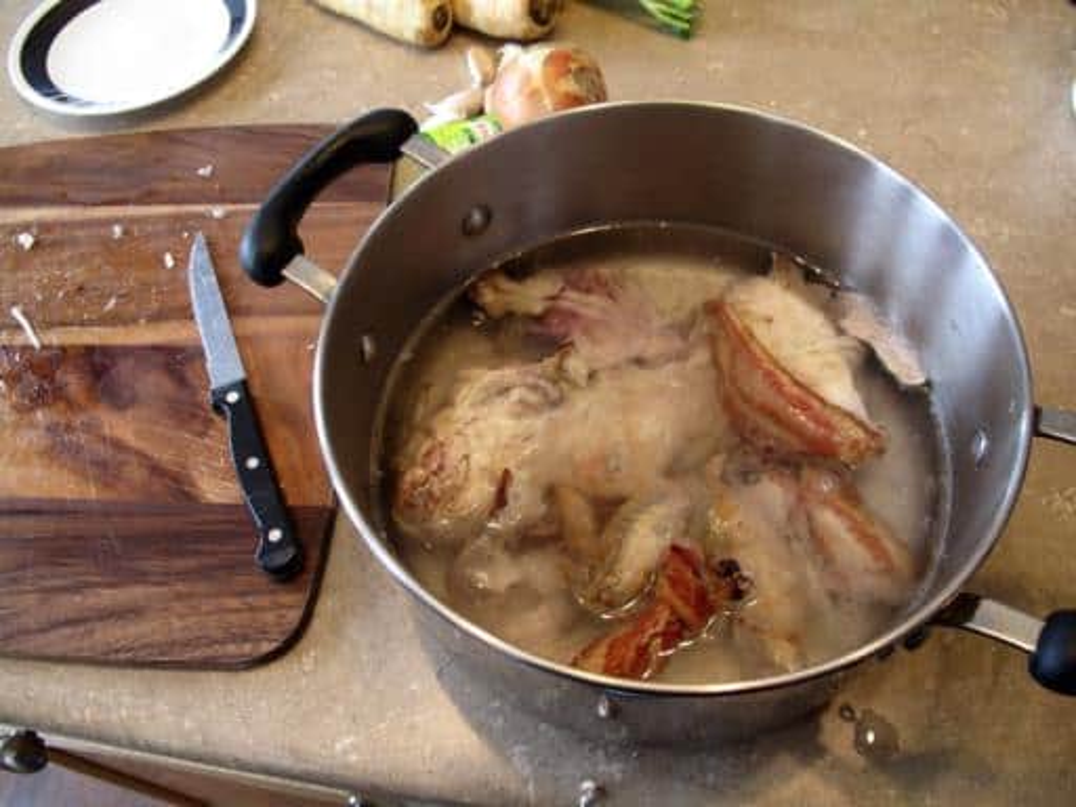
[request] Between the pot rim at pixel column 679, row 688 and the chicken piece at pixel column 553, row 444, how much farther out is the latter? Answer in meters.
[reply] 0.158 m
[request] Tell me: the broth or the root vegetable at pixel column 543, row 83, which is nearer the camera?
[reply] the broth
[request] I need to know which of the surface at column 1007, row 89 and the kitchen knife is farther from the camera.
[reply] the surface at column 1007, row 89
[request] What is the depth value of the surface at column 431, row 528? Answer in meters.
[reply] 0.680 m
